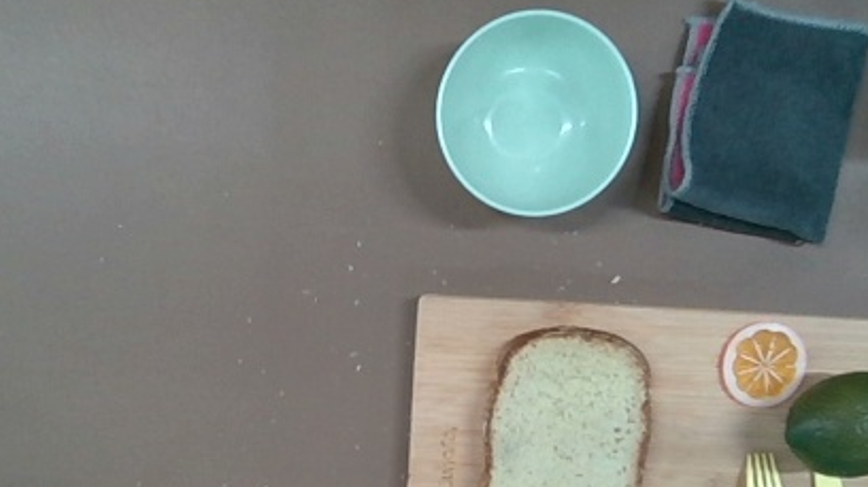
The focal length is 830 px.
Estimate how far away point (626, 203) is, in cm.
55.2
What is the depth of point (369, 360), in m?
0.569
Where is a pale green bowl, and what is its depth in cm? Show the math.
Position in the image: (539, 88)
Edges: (537, 11), (537, 215)
Span in pixels = 215 − 11 = 204 px
Physical span ≈ 12.1 cm
Distance from the camera = focal length × physical span ÷ span in pixels = 830 × 12.1 ÷ 204 = 49.2 cm
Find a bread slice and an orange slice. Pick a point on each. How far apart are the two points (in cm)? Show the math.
Bread slice: at (566, 428), depth ≈ 53.9 cm
Orange slice: at (766, 354), depth ≈ 54.9 cm
Gap across the image ≈ 14.5 cm
Depth gap = 54.9 − 53.9 = 1.0 cm
Straight-line distance = √(gap across the image² + depth gap²) = √(14.5² + 1.0²) = 14.5 cm
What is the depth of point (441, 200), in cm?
55.2
